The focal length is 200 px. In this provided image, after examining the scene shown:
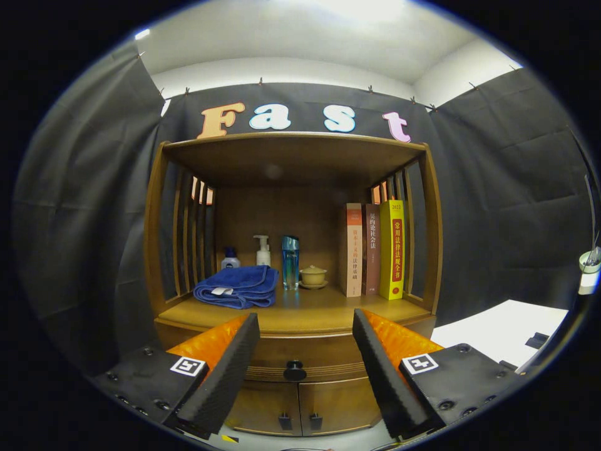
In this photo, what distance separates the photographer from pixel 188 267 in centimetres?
45.7

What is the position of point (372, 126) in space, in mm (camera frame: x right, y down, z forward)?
(459, -738, 1119)

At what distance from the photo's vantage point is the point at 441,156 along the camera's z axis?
1.09 metres

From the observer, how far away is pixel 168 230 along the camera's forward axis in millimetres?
933

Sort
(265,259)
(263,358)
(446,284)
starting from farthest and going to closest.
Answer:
1. (446,284)
2. (265,259)
3. (263,358)

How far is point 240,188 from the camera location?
690 millimetres

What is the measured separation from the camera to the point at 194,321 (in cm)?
30.5

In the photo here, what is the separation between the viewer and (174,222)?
419 millimetres

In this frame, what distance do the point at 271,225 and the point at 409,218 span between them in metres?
0.43

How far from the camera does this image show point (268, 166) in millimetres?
503

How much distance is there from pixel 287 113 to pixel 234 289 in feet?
3.82

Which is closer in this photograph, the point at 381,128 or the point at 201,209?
the point at 201,209

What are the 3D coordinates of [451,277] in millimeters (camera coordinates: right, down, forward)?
(921, 350, 963)

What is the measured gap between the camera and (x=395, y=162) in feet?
1.48

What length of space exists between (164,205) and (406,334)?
3.745ft

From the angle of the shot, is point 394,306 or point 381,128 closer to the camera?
point 394,306

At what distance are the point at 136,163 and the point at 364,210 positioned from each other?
47.79 inches

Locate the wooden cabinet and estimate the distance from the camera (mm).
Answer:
(292, 250), 609 mm
